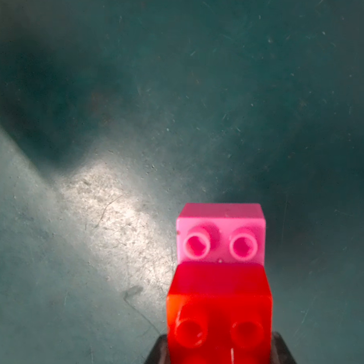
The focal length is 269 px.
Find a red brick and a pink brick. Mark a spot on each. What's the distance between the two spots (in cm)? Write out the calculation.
Red brick: at (219, 329), depth ≈ 7.6 cm
Pink brick: at (221, 233), depth ≈ 9.0 cm
Difference in the image plane ≈ 2.4 cm
Depth difference = 9.0 - 7.6 = 1.4 cm
Straight-line distance = √(difference in the image plane² + depth difference²) = √(2.4² + 1.4²) = 2.8 cm
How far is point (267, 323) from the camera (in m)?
0.075
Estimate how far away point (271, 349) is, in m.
0.076
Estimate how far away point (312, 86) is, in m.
0.161
